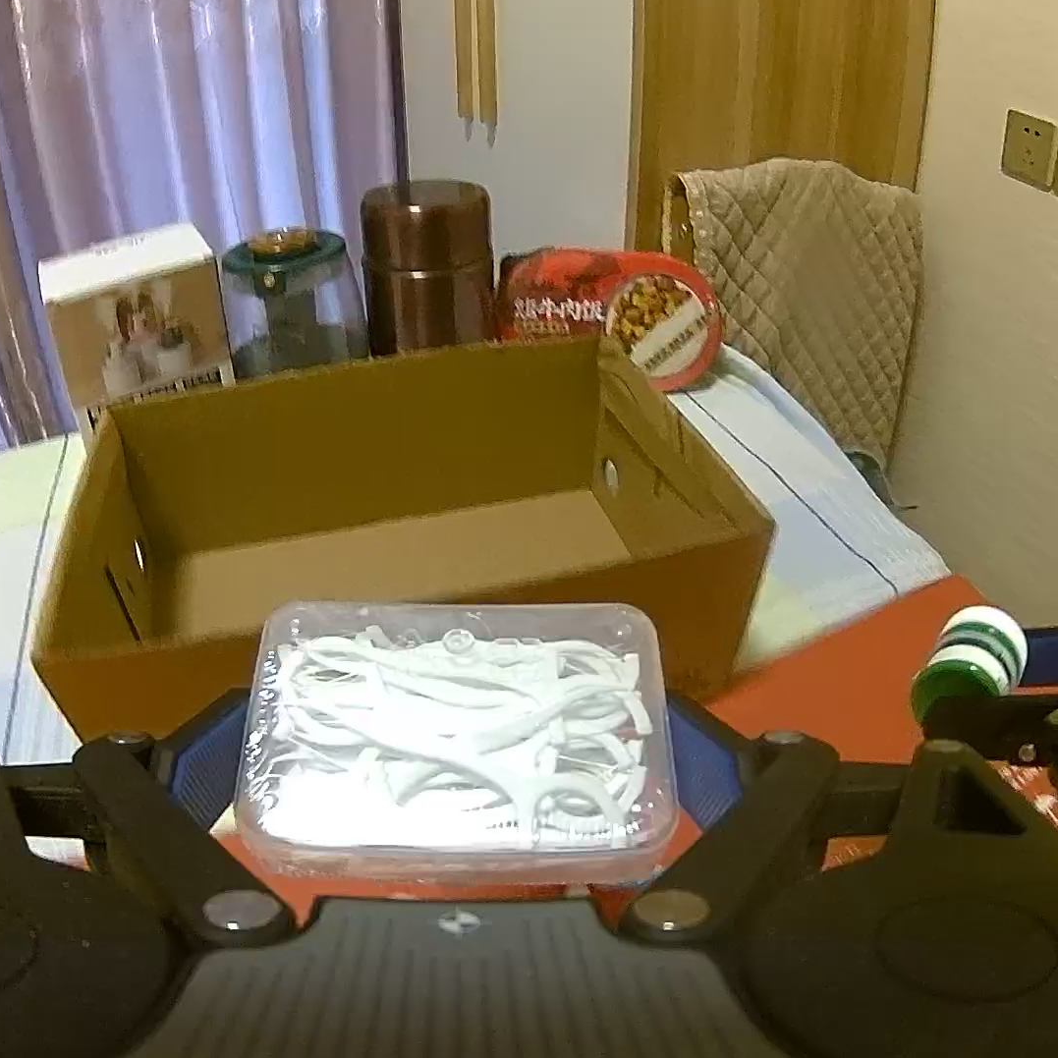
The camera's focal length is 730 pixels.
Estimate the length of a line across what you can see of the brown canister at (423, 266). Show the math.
Physical size: about 10.6 cm
Endpoints: (363, 270), (493, 262)
Size in the image = sqrt((493 - 363)^2 + (270 - 262)^2) = 130 px
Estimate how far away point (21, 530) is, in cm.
52.2
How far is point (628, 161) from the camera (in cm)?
67.9
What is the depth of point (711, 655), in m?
0.360
